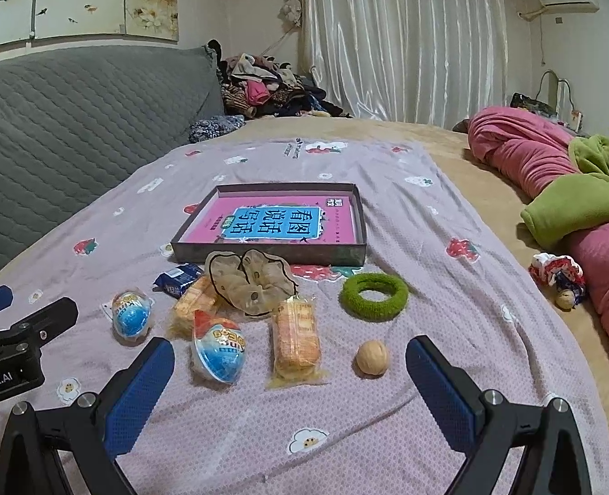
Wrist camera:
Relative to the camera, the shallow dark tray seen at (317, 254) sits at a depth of 392 millimetres.
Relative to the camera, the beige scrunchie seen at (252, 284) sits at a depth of 318 millimetres.
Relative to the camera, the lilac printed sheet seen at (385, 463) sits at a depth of 163 millimetres.
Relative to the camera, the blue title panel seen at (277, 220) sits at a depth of 501 millimetres.
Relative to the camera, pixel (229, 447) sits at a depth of 174 millimetres.
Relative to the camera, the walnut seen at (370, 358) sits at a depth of 235 millimetres.
